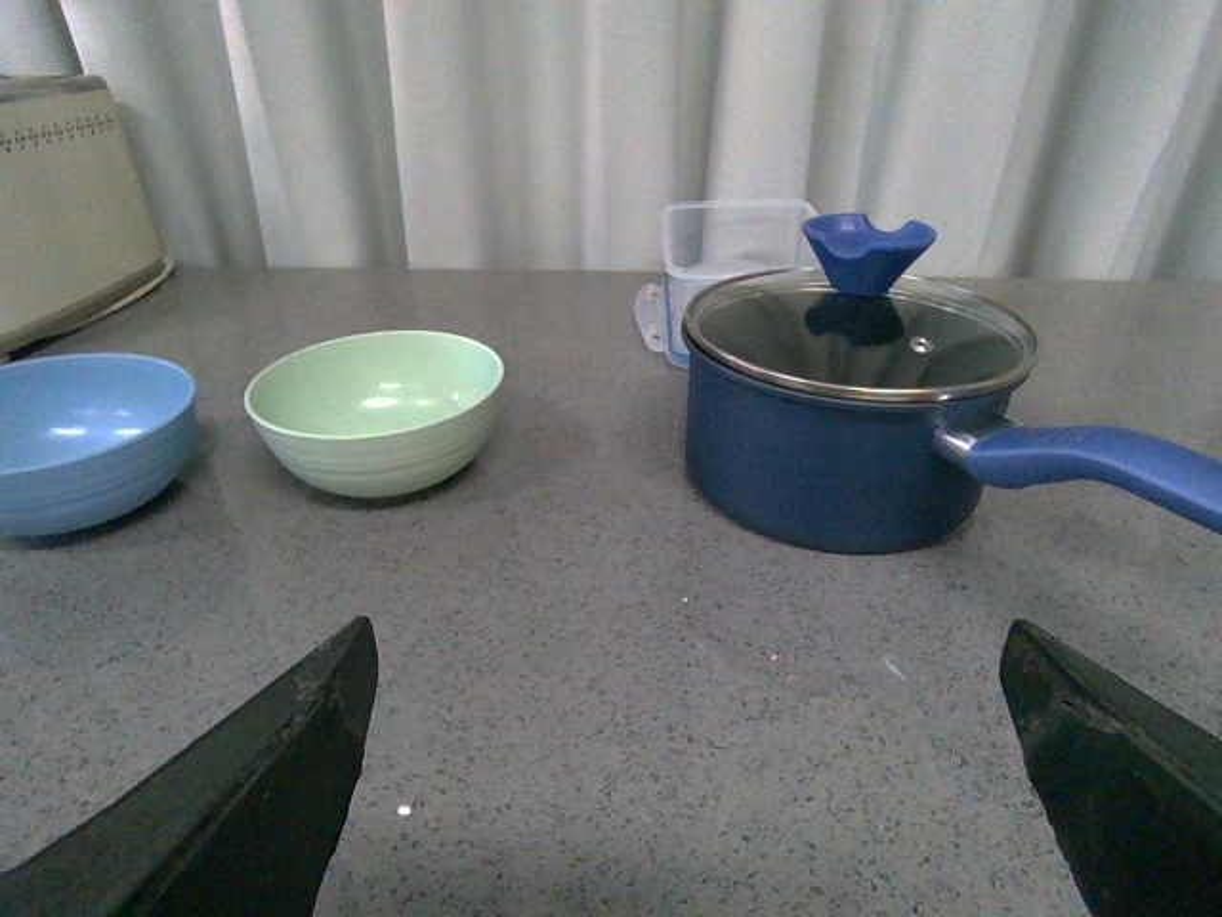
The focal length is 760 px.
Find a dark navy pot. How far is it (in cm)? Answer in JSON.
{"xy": [860, 409], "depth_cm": 31.6}
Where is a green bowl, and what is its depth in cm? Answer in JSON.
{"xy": [377, 409], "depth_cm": 46.7}
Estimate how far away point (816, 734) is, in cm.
27.3
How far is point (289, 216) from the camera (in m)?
0.76
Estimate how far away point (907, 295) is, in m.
0.40
